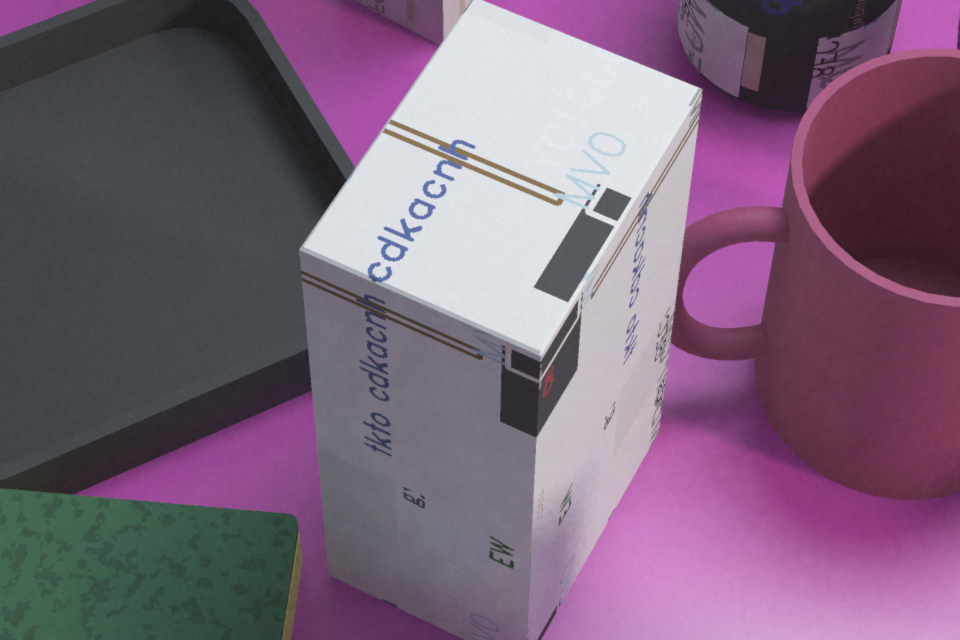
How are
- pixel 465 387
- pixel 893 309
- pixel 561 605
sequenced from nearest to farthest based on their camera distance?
pixel 465 387 < pixel 893 309 < pixel 561 605

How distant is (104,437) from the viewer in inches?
29.22

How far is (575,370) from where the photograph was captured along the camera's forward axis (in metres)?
0.629

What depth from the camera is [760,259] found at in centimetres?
80.7

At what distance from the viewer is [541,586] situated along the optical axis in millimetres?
700

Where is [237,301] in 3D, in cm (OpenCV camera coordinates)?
(-7.6, -0.6, 79.3)

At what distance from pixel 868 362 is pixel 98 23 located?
289 millimetres

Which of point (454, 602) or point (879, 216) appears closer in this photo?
point (454, 602)

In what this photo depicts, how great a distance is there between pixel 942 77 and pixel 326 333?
210mm

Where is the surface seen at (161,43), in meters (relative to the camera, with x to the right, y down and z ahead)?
(-0.107, -0.093, 0.851)

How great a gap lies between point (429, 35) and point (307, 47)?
41mm

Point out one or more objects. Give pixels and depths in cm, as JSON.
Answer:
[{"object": "mug", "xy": [839, 321], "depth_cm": 70.0}]

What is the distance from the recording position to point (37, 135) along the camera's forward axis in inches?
32.64

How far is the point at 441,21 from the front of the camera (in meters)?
0.843

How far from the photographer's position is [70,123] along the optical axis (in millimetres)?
832

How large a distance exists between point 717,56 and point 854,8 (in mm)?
52

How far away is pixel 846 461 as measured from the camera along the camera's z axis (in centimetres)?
75.1

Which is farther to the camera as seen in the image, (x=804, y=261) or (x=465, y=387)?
(x=804, y=261)
